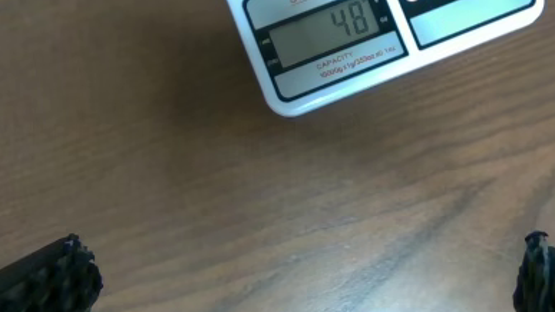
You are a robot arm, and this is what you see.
**The display at [333, 27]: offset from the fingertips, in the hand frame? Answer in centimetres. A rough figure will do. Return JSON. Use signs: + is right and up and forward.**
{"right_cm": 1, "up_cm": 1, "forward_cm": 15}

